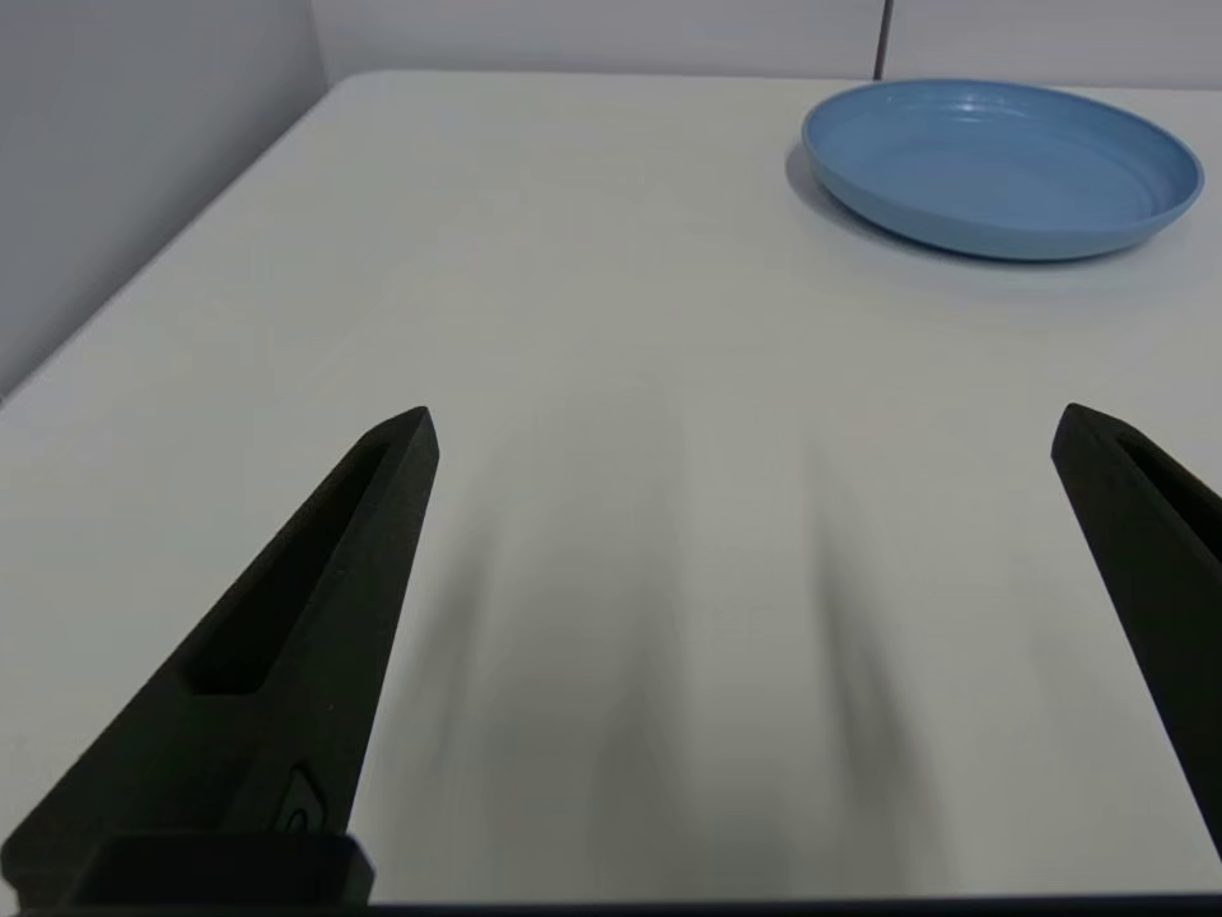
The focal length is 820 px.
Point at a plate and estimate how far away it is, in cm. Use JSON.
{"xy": [1002, 170], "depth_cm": 45.6}
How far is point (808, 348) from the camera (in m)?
0.327
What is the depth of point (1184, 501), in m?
0.099
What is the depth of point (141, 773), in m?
0.066
